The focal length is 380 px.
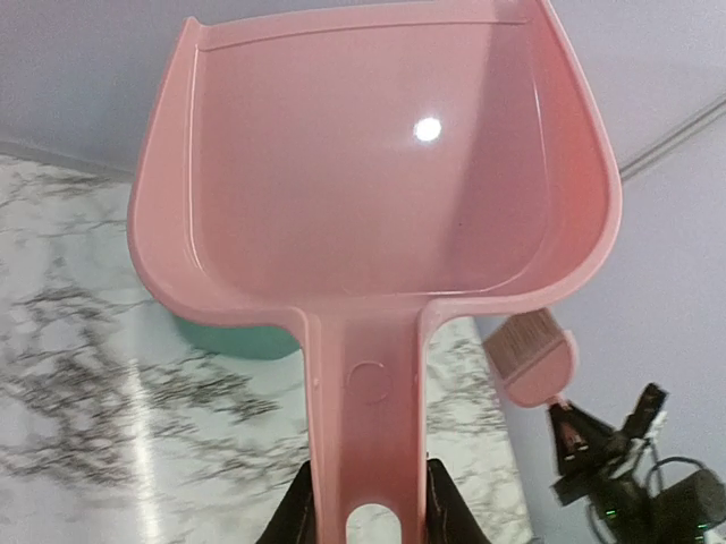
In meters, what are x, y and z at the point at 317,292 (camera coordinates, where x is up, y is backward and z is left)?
(-0.004, -0.118, 0.016)

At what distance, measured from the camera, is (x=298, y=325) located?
0.081 metres

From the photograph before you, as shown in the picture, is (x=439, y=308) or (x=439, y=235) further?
(x=439, y=235)

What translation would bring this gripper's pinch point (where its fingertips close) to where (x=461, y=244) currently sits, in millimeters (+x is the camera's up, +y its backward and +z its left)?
(64, -23, -27)

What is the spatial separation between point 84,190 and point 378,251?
0.511 meters

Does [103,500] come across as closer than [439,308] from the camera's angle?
No

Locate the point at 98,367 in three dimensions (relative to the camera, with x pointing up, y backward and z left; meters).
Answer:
(-0.099, -0.348, 0.306)

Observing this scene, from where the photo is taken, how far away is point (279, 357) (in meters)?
0.503

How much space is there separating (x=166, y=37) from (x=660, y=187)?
3.077ft

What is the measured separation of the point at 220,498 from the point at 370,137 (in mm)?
428

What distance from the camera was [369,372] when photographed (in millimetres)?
81

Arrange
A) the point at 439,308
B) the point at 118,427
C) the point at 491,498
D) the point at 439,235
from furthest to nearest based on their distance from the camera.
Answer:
the point at 491,498 > the point at 118,427 > the point at 439,235 > the point at 439,308

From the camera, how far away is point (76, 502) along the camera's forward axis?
264mm

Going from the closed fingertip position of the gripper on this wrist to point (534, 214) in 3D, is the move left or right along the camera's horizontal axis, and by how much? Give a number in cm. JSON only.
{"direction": "right", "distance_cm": 5.1}

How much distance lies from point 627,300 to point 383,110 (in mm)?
803

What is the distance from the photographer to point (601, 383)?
2.324 ft

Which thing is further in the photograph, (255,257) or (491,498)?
(491,498)

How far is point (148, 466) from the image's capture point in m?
0.337

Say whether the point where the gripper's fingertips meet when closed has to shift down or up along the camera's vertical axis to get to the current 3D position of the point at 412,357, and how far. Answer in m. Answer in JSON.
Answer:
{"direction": "up", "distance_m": 0.037}

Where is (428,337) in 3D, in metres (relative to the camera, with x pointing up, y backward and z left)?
(-0.012, -0.079, -0.012)

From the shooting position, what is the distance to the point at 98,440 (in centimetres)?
31.3

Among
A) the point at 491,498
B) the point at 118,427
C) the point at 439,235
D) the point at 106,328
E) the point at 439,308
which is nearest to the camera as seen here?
the point at 439,308

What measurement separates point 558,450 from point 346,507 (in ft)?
1.228

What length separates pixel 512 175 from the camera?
0.115 m

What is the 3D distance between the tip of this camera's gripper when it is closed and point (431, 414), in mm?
621

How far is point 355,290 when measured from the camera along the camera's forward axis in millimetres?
117

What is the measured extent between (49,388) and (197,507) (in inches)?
8.30
